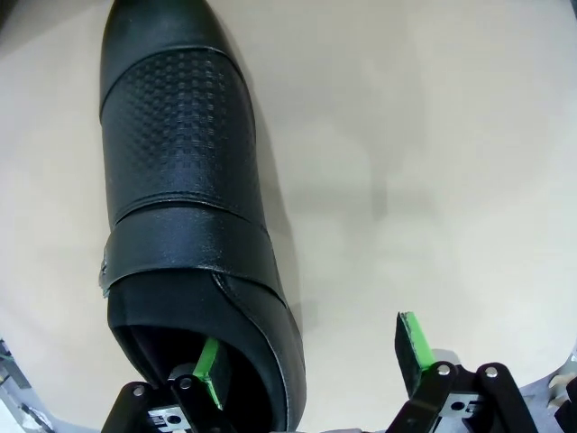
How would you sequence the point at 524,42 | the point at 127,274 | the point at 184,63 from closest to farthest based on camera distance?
the point at 127,274
the point at 184,63
the point at 524,42

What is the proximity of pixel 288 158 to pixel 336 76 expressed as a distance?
54mm

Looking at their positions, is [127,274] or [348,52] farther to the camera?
[348,52]

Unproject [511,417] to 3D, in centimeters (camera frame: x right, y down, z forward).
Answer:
(6.0, 5.2, 6.2)

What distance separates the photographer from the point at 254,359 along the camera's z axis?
4.33 inches

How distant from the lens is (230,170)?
0.12m

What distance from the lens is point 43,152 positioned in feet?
0.62

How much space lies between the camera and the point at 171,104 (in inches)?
4.76

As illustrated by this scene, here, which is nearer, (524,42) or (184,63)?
(184,63)

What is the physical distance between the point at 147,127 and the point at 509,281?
0.789 feet

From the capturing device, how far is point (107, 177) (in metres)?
0.13

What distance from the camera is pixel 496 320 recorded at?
0.662ft

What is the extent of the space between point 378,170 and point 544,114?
0.13 metres

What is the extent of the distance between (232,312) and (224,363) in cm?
2.9

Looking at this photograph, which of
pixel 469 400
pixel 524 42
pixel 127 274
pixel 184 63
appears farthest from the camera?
pixel 524 42

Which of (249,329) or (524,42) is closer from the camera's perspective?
(249,329)

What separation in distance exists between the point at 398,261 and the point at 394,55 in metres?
0.12

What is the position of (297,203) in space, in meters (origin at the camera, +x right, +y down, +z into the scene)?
(0.006, -0.012, 0.187)

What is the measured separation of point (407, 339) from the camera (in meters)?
0.11

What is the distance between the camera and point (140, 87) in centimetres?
12.6

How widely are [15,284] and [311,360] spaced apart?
278 mm

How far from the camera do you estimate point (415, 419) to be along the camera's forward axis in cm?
6.7

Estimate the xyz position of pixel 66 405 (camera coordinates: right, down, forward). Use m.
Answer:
(-0.257, 0.211, 0.275)
